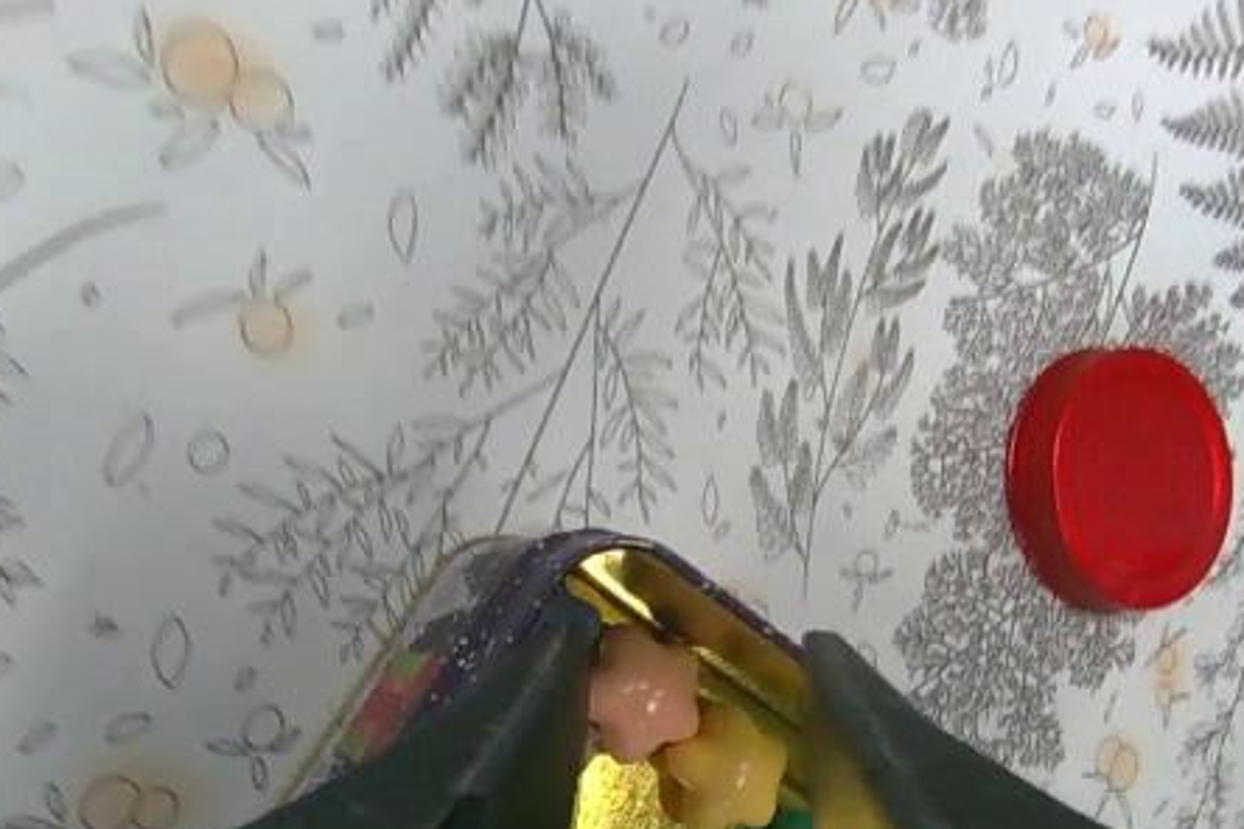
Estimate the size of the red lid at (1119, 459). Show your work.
True size ≈ 5.9 cm
Edges: (1119, 351), (1119, 609)
Apparent size = 609 − 351 = 258 px
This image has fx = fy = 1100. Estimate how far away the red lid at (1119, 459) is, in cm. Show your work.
Distance from the camera = focal length × true size ÷ apparent size = 1100 × 5.9 ÷ 258 = 25.2 cm
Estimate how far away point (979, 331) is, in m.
0.249
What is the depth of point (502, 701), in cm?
11.2
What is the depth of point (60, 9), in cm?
16.5
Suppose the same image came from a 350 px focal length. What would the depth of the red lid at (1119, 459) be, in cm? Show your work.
Distance from the camera = focal length × true size ÷ apparent size = 350 × 5.9 ÷ 258 = 8.0 cm
